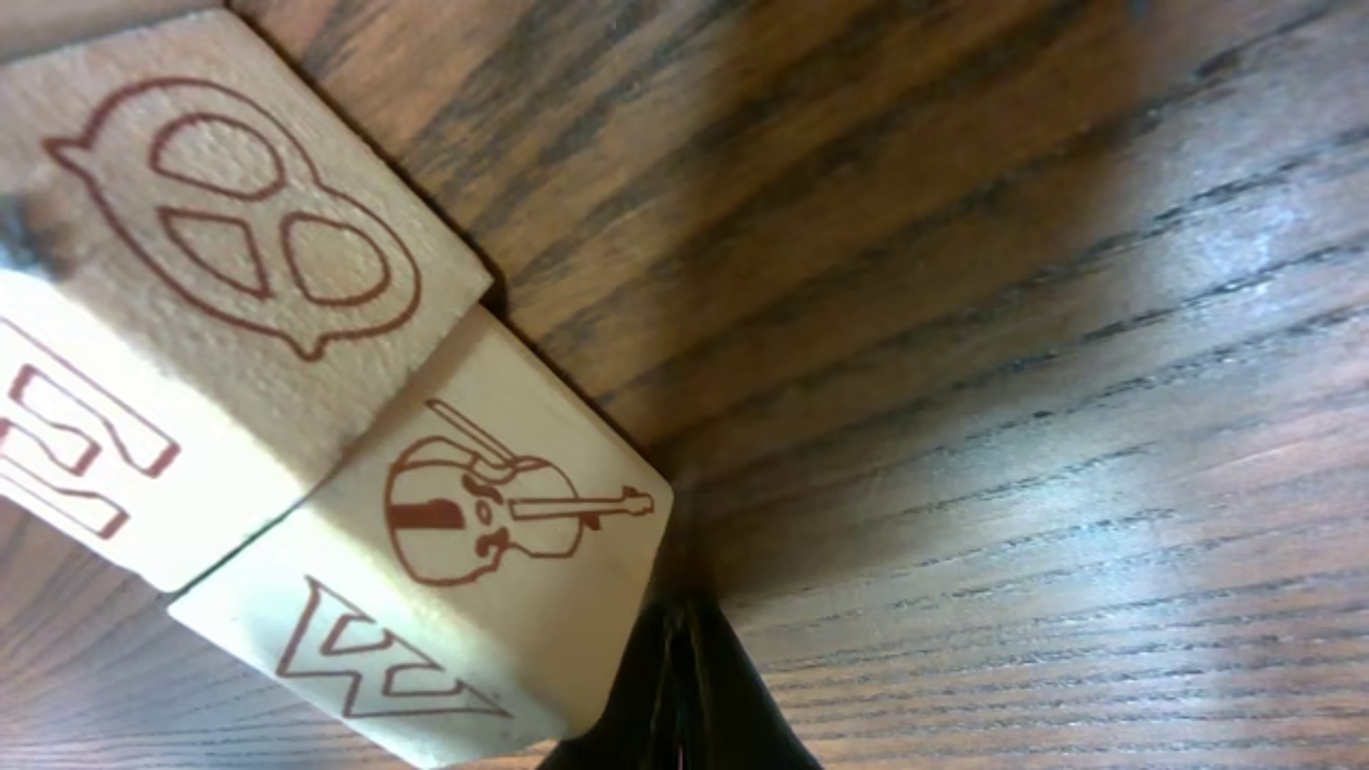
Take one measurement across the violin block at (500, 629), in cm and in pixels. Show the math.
Physical span ≈ 3.1 cm
Edge pixels: (341, 470), (592, 721)
Apparent span = √((592 − 341)² + (721 − 470)²) = 355 px
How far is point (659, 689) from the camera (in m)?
0.068
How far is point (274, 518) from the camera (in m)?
0.050
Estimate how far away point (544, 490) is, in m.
0.067
